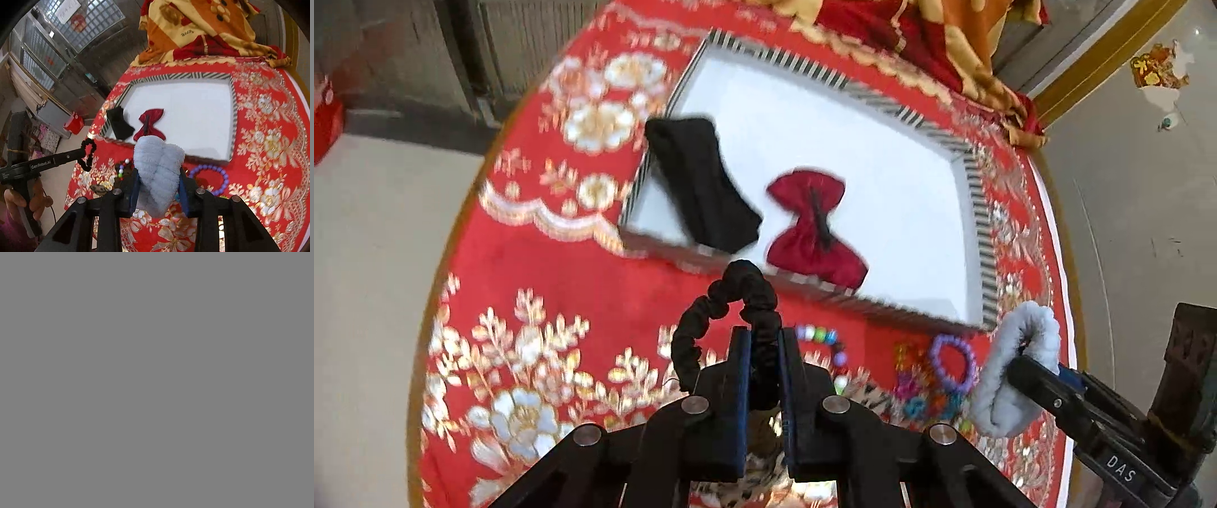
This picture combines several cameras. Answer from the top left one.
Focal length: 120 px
Q: Out of the fluffy light-blue scrunchie near <158, 171> and the surface at <113, 110>, which one is the farther away?
A: the surface at <113, 110>
Q: Out of the surface at <247, 129> and the surface at <136, 190>, which one is the farther away?
A: the surface at <247, 129>
Q: Out of the surface at <98, 162> and the surface at <259, 126>, which one is the farther away?
A: the surface at <98, 162>
Q: Out of the surface at <235, 128> and the surface at <170, 90>, which one is the farther away?
A: the surface at <170, 90>
